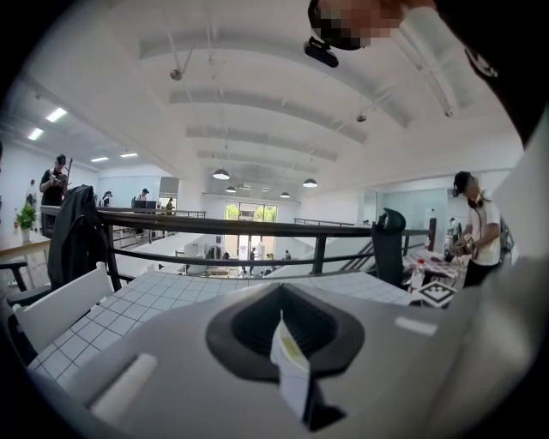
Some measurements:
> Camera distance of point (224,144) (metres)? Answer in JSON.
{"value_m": 3.78}
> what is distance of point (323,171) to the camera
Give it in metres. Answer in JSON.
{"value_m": 5.08}
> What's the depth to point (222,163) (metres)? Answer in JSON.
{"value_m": 4.75}
